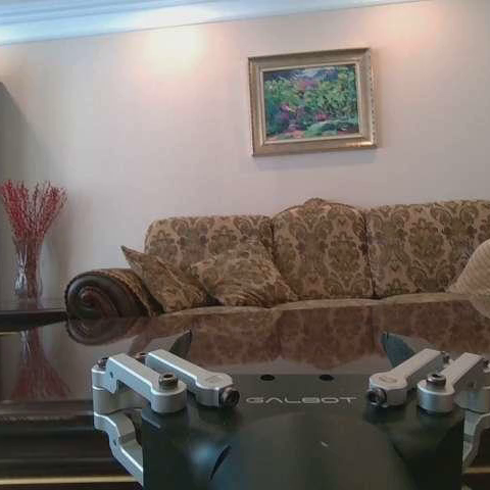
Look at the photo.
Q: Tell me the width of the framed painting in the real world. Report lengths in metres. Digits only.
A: 0.74
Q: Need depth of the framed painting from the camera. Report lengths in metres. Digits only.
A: 2.42
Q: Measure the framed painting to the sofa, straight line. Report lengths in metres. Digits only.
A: 1.00
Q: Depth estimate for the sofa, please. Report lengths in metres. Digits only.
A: 2.09
